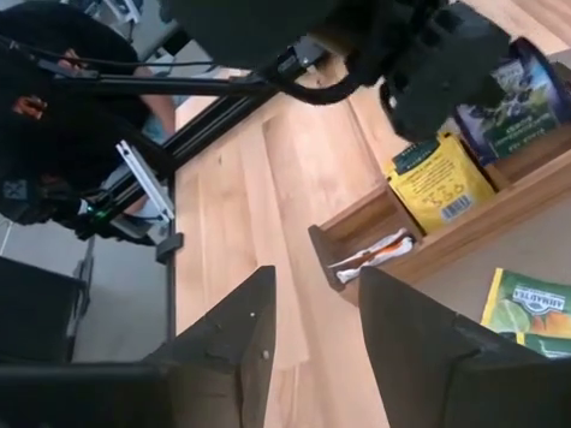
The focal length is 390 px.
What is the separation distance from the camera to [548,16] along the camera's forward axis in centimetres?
39.1

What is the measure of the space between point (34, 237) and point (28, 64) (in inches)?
131.86

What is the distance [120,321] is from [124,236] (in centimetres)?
75.9

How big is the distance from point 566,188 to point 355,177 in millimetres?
207

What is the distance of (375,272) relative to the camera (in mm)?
100

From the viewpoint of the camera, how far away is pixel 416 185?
0.34 m

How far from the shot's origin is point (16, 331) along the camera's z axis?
2.04 m

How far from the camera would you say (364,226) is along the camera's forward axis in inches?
15.09

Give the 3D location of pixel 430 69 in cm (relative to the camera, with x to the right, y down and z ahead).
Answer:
(5.8, -5.8, 15.6)

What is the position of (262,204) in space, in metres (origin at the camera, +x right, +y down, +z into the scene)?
(-0.031, -0.012, 0.530)

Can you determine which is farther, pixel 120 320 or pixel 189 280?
pixel 120 320

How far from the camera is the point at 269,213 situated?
0.51m

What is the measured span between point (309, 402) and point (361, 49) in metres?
0.31

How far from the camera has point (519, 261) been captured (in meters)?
0.31

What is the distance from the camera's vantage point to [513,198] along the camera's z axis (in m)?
0.29

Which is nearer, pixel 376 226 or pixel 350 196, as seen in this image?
pixel 376 226

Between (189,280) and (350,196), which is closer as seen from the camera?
(350,196)
